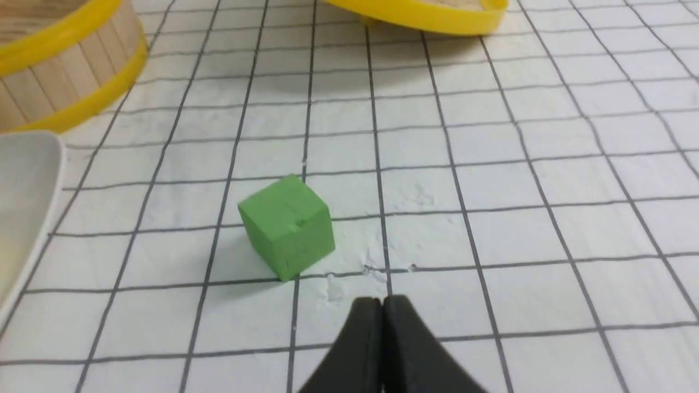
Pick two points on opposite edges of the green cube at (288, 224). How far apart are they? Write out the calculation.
Actual size ~ 4.7 cm
Endpoints: (263, 188), (314, 262)
Size in pixels = sqrt((314 - 263)**2 + (262 - 188)**2) = 90 px
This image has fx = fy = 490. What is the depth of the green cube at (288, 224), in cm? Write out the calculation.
Depth = focal length * actual size / size in pixels = 490 * 4.7 / 90 = 25.6 cm
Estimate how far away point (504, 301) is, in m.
0.25
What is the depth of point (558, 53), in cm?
40.2
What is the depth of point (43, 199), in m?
0.29
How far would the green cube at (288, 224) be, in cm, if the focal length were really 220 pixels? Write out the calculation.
Depth = focal length * actual size / size in pixels = 220 * 4.7 / 90 = 11.5 cm
